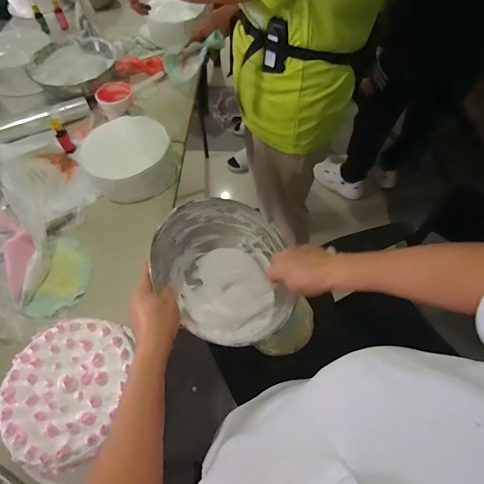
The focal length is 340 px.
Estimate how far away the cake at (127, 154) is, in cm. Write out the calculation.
Endpoints: (78, 159), (178, 159)
Real span ≈ 23.3 cm
Span in pixels = 178 − 78 = 100 px
Distance from the camera = focal length × real span / span in pixels = 340 × 23.3 / 100 = 79.2 cm
